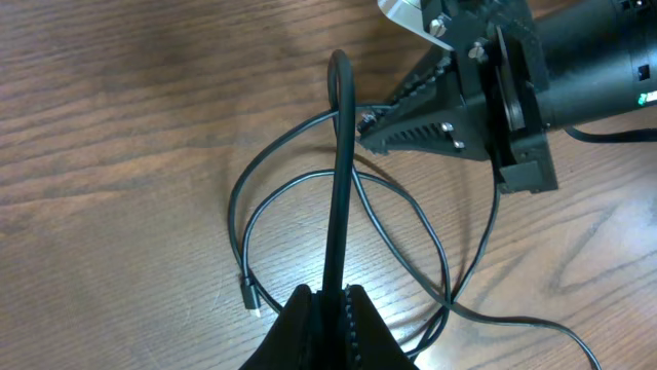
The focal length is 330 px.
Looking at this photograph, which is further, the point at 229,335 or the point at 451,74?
the point at 229,335

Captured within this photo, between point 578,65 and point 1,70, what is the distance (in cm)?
33.4

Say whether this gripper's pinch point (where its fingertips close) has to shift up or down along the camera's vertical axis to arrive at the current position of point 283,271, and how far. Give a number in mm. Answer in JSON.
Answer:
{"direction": "down", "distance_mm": 34}

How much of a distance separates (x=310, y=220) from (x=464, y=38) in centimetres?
17.2

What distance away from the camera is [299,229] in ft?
0.86

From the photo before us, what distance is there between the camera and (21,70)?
222mm

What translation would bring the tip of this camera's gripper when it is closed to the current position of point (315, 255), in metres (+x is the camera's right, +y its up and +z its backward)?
(-0.011, -0.022, -0.170)

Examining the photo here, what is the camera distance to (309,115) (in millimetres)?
263

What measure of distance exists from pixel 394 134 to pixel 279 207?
107 millimetres

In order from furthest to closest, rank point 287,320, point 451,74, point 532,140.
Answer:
point 451,74 > point 532,140 > point 287,320

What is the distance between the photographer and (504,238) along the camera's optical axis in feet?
0.99

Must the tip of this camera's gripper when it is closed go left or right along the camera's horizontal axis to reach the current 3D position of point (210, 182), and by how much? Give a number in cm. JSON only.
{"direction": "left", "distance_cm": 8.8}

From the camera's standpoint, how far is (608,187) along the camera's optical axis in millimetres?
327

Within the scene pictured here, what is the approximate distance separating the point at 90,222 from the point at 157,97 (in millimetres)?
100

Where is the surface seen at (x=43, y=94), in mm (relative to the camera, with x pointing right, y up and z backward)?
(-196, 62, -224)

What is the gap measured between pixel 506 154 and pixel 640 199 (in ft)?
0.92

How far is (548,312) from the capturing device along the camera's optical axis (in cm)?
31.4

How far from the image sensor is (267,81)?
256 mm

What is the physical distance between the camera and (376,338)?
2.53 inches

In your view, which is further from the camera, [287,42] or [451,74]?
[287,42]

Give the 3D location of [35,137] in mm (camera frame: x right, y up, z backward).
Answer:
(-201, 33, -224)

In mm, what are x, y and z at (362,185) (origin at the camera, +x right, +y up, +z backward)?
(26, 0, -273)

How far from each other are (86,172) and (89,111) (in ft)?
0.14

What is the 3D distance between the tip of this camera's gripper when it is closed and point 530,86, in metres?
0.12

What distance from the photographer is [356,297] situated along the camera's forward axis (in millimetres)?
83

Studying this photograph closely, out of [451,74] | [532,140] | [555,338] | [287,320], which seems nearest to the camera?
[287,320]

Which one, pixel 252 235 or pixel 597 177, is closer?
pixel 252 235
